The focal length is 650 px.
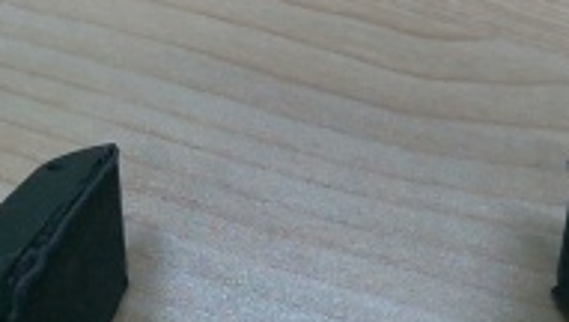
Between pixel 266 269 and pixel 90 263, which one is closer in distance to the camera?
pixel 90 263

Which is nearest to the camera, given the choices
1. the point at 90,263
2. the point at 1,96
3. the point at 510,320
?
the point at 90,263

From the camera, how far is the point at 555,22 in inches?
5.13

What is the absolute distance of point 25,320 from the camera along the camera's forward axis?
0.062m

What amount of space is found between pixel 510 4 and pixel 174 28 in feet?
0.227

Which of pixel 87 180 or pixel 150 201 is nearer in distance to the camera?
pixel 87 180

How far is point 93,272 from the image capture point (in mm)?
80

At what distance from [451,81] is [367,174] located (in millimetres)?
26

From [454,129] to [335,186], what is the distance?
25 mm

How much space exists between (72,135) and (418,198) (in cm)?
6.3

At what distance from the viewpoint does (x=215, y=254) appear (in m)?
0.108

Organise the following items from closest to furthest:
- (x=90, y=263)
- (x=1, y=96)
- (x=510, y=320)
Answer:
(x=90, y=263) → (x=510, y=320) → (x=1, y=96)

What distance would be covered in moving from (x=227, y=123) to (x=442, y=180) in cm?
4.0

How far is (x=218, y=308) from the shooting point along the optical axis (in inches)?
4.10

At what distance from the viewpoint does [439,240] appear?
109 mm

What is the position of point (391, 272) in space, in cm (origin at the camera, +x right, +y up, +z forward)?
(1.8, -1.8, 10.6)

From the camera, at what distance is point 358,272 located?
106 mm

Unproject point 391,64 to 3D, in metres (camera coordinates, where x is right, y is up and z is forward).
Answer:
(0.021, 0.019, 0.126)

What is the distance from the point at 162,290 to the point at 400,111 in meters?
0.053

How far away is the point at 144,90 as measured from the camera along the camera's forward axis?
0.123 meters

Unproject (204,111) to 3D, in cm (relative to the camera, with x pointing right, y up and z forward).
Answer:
(-1.5, 0.9, 12.1)

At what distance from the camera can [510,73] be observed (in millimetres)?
124

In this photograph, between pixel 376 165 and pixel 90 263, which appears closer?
pixel 90 263
